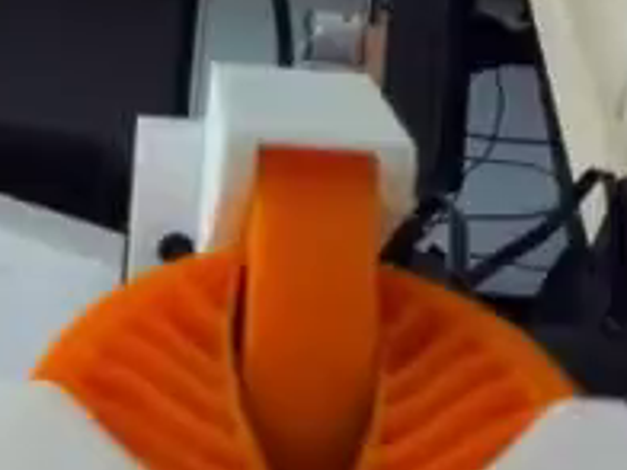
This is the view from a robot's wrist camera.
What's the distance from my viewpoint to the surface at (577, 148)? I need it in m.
0.578 metres.

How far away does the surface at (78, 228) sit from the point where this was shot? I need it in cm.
30.6 centimetres.

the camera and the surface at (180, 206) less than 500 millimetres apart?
Yes.

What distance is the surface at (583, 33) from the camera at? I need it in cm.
57.9 centimetres.

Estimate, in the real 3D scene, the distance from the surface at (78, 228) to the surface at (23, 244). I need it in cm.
1.6 centimetres.

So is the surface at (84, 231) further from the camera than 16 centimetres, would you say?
Yes.

